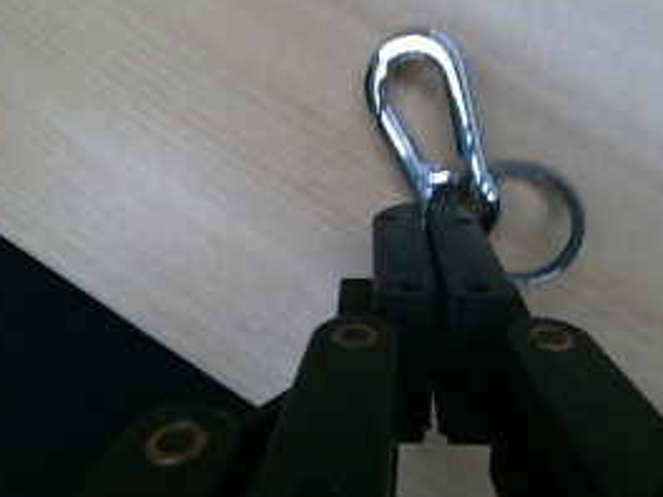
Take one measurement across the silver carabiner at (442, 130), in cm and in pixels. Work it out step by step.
Actual size: about 2.0 cm
Opposite edges: (390, 145), (475, 122)
Apparent size = sqrt((475 - 390)^2 + (145 - 122)^2) = 88 px
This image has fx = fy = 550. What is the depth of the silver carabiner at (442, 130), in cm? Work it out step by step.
Depth = focal length * actual size / apparent size = 550 * 2.0 / 88 = 12.5 cm
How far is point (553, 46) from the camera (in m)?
0.124
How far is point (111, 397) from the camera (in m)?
0.142
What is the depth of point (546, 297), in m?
0.125
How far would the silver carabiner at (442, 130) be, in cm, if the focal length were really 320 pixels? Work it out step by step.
Depth = focal length * actual size / apparent size = 320 * 2.0 / 88 = 7.3 cm
